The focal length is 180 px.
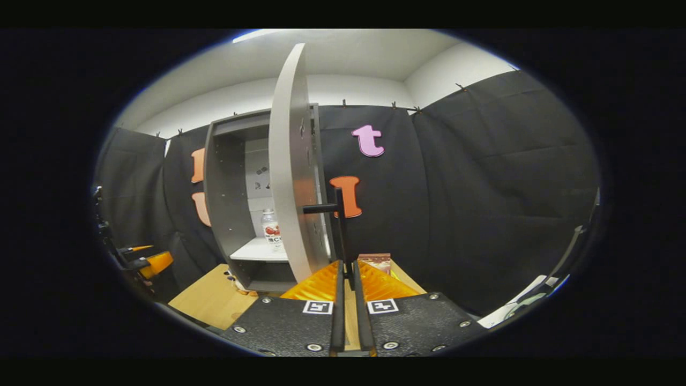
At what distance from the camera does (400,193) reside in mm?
1132

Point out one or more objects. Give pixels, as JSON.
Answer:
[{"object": "cabinet door", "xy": [292, 166]}]

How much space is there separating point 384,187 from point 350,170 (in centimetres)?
26.3

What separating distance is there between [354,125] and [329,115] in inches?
7.70

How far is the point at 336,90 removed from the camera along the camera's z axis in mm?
1785

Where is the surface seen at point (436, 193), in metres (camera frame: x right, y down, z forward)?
(0.661, -0.032, 1.094)

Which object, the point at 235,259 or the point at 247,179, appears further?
the point at 247,179

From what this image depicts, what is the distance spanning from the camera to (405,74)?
1772 mm

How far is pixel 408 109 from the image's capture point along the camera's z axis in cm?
121.7

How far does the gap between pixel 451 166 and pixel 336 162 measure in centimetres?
76.9

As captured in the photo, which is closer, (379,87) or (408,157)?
(408,157)

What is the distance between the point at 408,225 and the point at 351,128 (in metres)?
0.871

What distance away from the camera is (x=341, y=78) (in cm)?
180.8

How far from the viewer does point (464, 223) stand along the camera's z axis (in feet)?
2.885

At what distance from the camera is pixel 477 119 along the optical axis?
694 mm

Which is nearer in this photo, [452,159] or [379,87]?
[452,159]

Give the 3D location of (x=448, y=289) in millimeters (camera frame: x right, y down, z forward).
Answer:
(784, 784, 923)

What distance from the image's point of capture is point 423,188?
115.2cm
